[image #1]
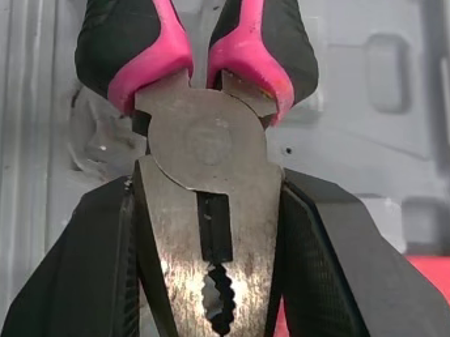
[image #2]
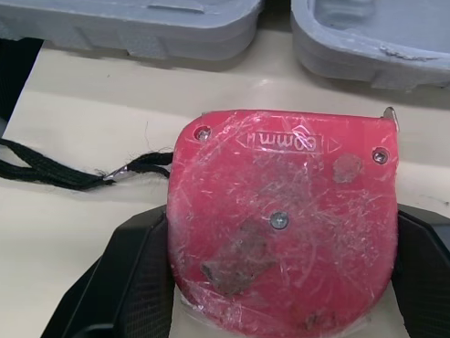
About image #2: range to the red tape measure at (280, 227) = 8.2 centimeters.
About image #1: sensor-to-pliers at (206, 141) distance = 9.1 centimeters.
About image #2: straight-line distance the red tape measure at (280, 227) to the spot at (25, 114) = 9.2 centimeters.
